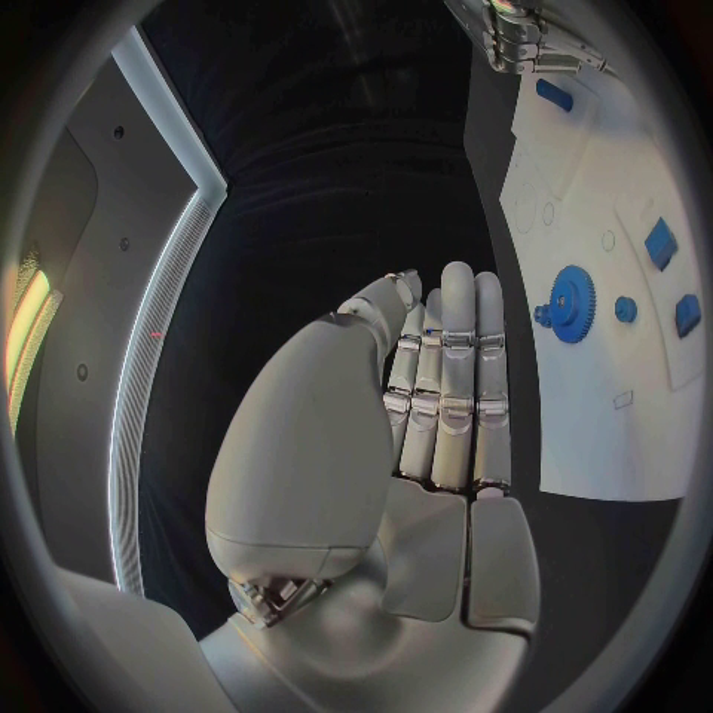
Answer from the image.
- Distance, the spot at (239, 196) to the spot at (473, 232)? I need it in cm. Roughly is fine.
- The spot at (239, 196) and the spot at (473, 232) are 166 centimeters apart.
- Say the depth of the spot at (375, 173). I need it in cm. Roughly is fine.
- Measured from the camera, the spot at (375, 173) is 89 centimeters away.
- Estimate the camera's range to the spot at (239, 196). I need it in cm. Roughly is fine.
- The spot at (239, 196) lies at roughly 127 centimeters from the camera.
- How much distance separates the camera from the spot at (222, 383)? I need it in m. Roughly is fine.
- In this image, the depth of the spot at (222, 383) is roughly 0.88 meters.
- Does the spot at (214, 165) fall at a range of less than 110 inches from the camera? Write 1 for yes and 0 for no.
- 1
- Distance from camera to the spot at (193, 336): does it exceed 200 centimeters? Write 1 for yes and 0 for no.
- 0
